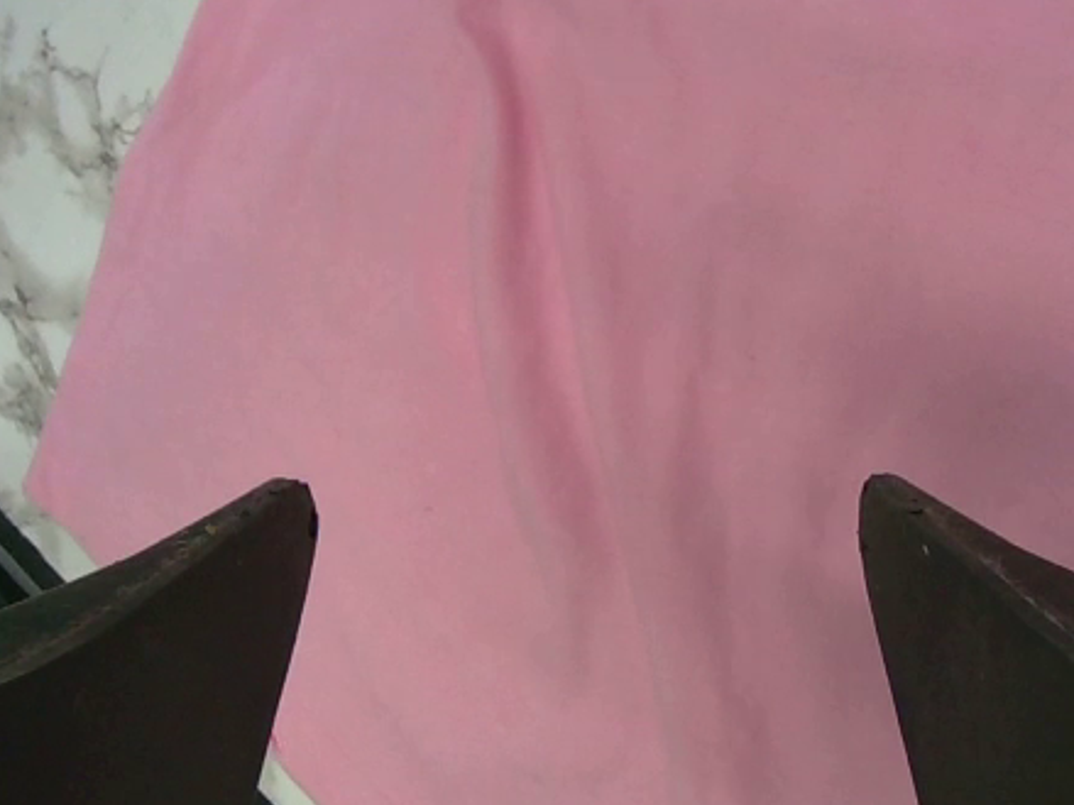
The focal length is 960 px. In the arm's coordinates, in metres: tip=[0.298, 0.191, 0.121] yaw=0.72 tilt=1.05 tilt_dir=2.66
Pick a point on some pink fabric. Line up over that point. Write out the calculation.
Pink fabric: pixel (644, 162)
Where the gripper would land: (821, 478)
Gap right in the image ≈ -0.047 m
Gap up in the image ≈ 0.086 m
Image right, in the arm's axes = (cos(yaw), sin(yaw)) = (cos(0.72), sin(0.72)) = (0.752, 0.659)
Image up, in the arm's axes = (-sin(yaw), cos(yaw)) = (-0.659, 0.752)
Move = gap right × image right + gap up × image up = -0.047 × (0.752, 0.659) + 0.086 × (-0.659, 0.752) = (-0.092, 0.034) m
New position = tip + move = (0.298, 0.191) + (-0.092, 0.034) = (0.206, 0.225) m
Distance to move = √((-0.092)² + 0.034²) = 0.098 m
Lined up before the move (within 0.02 m)? 0.098 ≥ 0.02, so no
